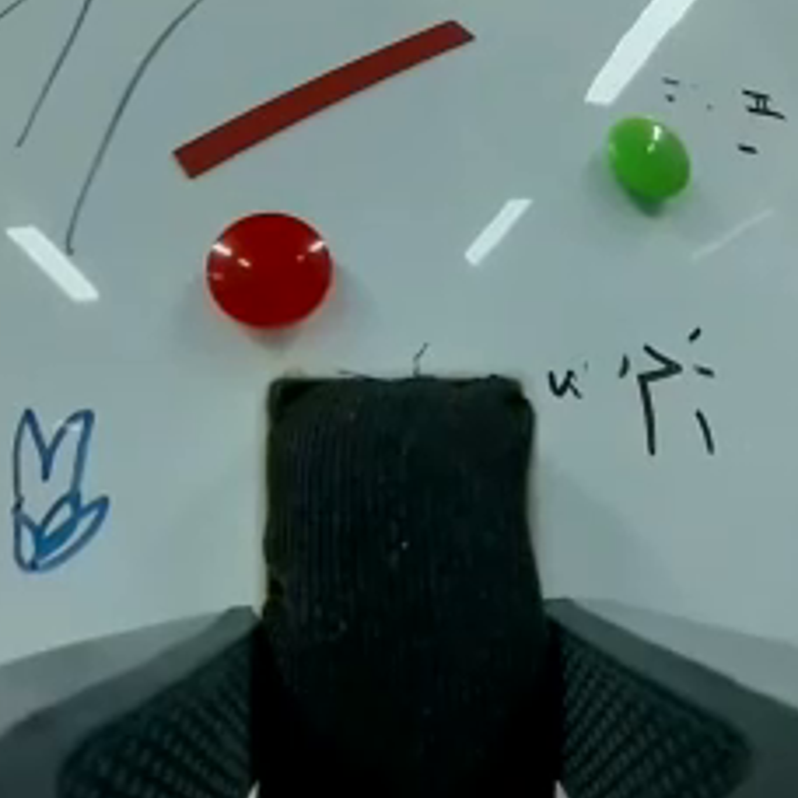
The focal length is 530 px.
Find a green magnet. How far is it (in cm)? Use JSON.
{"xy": [645, 162], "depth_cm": 14.9}
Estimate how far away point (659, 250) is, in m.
0.153
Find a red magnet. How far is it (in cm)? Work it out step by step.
Position in the image: (271, 274)
Edge pixels: (227, 315), (314, 228)
Apparent size = √((314 - 227)² + (315 - 228)²) = 123 px
Actual size ≈ 2.9 cm
Distance = focal length × actual size / apparent size = 530 × 2.9 / 123 = 12.5 cm
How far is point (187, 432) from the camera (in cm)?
11.6
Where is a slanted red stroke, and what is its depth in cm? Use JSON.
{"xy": [323, 103], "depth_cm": 14.5}
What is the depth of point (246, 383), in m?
0.122
